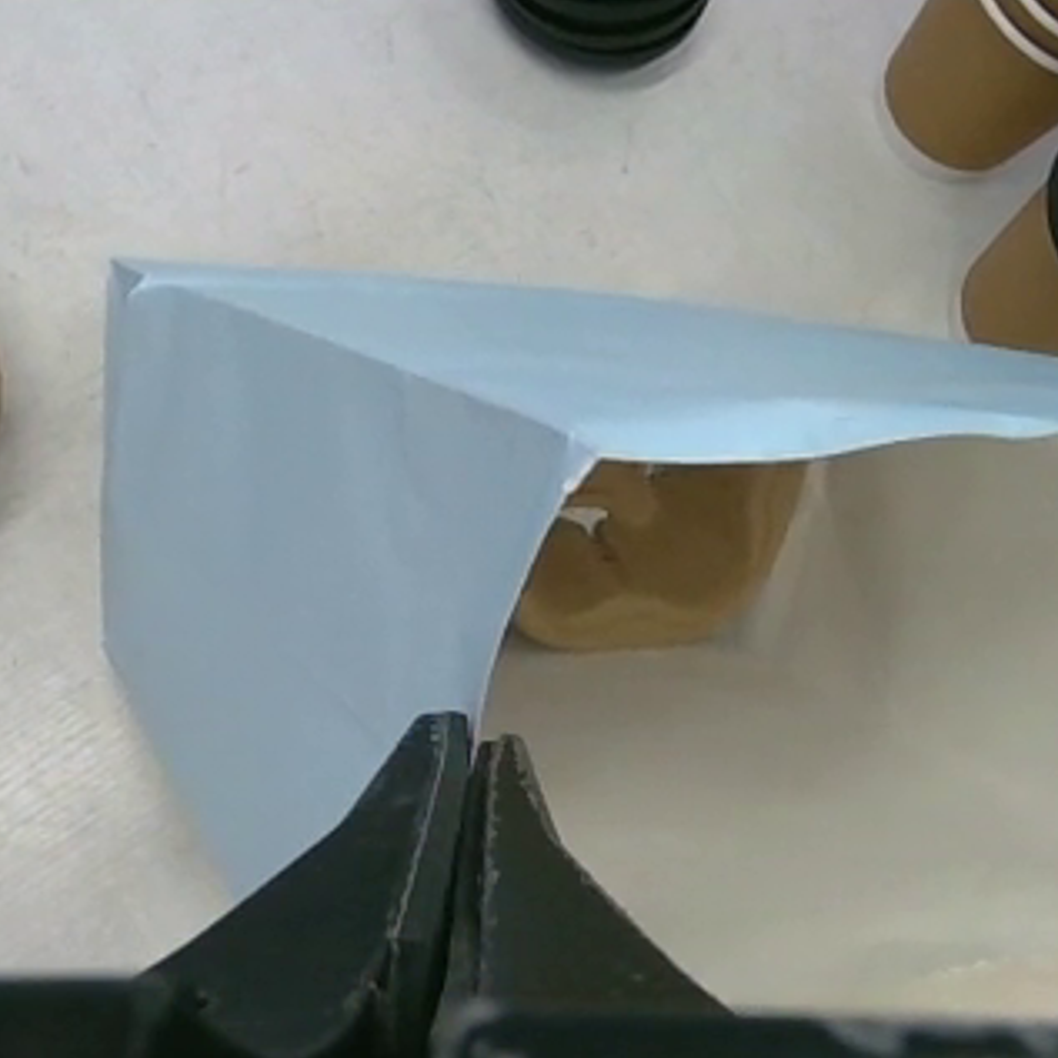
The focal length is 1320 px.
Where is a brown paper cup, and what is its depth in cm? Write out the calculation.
Pixel: (976, 91)
Opposite edges: (914, 16), (1037, 139)
Apparent size = sqrt((1037 - 914)^2 + (139 - 16)^2) = 174 px
Physical size ≈ 6.7 cm
Depth = focal length * physical size / apparent size = 1320 * 6.7 / 174 = 50.8 cm
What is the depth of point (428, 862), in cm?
10.0
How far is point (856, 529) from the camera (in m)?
0.396
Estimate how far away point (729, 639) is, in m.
0.430
